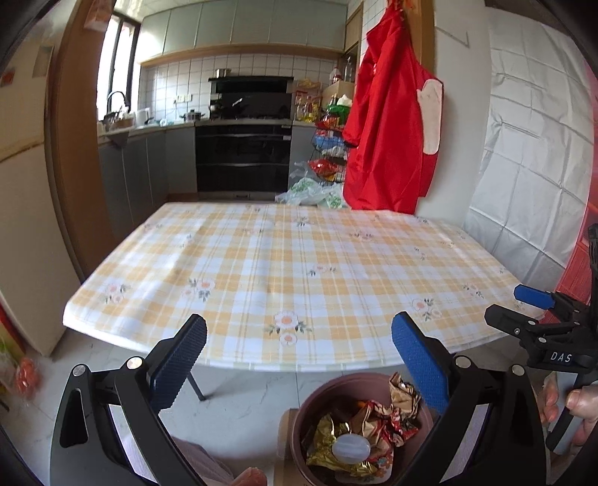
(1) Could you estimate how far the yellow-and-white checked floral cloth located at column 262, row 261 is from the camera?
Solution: 0.50 m, roughly.
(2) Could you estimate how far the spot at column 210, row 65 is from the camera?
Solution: 1.85 m, roughly.
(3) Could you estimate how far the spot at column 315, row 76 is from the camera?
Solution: 2.04 m, roughly.
